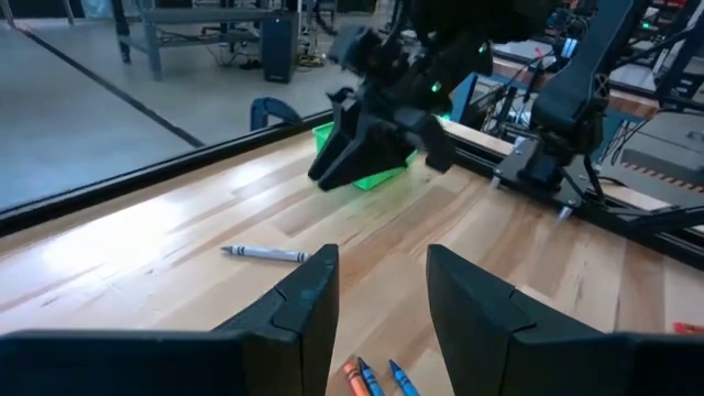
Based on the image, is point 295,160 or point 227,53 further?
point 227,53

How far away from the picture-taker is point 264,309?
65 millimetres

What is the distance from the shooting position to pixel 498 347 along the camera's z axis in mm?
64

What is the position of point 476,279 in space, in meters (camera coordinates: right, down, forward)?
(0.027, 0.018, 0.079)

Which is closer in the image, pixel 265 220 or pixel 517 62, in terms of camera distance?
pixel 265 220

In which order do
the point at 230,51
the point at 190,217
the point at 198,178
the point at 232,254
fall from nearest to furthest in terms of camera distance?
the point at 232,254 < the point at 190,217 < the point at 198,178 < the point at 230,51

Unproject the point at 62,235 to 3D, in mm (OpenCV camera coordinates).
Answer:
(-287, 34, 347)

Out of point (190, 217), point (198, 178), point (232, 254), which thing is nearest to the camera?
point (232, 254)

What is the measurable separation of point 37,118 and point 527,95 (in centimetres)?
290.2

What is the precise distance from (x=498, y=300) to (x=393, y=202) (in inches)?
16.24

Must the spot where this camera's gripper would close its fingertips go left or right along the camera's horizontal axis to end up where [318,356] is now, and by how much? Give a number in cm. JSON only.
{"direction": "left", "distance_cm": 1.7}

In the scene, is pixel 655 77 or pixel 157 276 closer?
pixel 157 276

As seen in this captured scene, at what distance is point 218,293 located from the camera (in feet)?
1.04

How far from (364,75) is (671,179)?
3403mm

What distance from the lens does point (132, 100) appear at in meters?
2.72

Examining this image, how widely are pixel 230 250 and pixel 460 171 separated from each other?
38.8 cm

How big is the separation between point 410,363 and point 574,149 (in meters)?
0.38

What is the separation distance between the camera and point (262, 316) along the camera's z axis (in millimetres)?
62

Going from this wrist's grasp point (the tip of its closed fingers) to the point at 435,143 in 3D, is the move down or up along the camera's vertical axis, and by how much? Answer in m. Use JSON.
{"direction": "up", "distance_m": 0.062}

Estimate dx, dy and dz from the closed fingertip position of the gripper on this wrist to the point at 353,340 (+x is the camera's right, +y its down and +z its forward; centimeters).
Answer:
(-1.1, 9.8, 18.9)

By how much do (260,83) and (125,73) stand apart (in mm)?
1164

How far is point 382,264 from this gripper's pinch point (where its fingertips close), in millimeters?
275

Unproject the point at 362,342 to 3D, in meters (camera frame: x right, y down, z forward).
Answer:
(0.007, 0.119, 0.298)

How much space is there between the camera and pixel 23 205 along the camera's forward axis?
0.35 metres

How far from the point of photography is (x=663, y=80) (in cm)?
135.1

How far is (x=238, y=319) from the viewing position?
6.2 centimetres

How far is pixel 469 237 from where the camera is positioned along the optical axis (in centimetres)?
44.1
